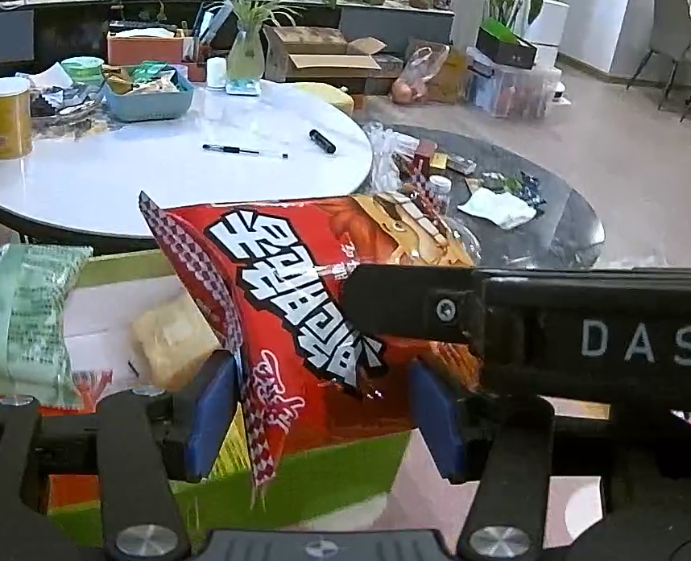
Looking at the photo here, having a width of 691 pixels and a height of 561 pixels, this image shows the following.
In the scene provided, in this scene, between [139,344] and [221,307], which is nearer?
[221,307]

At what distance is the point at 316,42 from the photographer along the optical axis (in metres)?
2.383

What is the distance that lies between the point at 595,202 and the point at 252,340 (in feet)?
7.889

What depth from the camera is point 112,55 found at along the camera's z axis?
1163 millimetres

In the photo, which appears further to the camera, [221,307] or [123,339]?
[123,339]

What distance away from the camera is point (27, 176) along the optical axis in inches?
31.54

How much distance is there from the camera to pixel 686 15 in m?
3.469

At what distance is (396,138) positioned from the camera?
123.5 centimetres

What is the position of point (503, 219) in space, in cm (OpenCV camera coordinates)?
(29.1, -10.9, 108.1)

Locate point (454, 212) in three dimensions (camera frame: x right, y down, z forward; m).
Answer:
(0.203, -0.124, 1.105)

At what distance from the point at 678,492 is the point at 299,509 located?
281 mm

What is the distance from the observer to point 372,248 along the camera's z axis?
6.66 inches

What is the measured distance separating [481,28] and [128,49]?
2068 mm

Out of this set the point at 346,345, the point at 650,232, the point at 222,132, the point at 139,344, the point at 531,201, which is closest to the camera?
the point at 346,345

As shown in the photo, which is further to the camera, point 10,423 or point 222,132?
point 222,132

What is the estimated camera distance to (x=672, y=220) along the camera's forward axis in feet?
7.590

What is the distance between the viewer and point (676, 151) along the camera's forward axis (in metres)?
3.098

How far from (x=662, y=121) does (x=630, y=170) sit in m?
1.266

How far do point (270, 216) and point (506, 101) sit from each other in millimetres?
2816

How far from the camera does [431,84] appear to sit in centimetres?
266.4

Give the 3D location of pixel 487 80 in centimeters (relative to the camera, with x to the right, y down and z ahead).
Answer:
(68.3, -94.1, 270.4)

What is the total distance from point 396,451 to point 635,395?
0.262 metres

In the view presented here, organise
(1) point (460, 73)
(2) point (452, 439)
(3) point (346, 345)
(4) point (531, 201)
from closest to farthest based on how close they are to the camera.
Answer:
(2) point (452, 439)
(3) point (346, 345)
(4) point (531, 201)
(1) point (460, 73)
